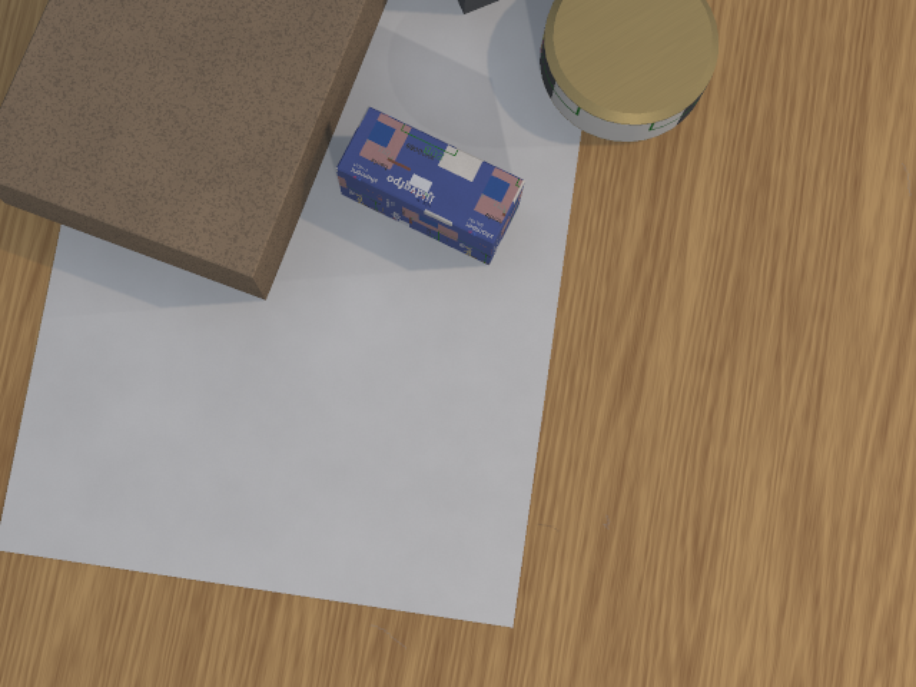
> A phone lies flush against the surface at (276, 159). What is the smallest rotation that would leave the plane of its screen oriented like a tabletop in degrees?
0 deg
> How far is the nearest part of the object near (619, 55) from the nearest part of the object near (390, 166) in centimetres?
5 centimetres
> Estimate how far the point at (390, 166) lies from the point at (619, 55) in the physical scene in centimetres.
12 centimetres
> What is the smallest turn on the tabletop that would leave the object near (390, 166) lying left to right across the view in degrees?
26 deg
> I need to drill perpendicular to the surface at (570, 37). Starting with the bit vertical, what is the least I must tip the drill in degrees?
0 deg
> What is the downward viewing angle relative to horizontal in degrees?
80 deg
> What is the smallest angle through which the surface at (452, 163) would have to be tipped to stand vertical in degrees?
90 deg
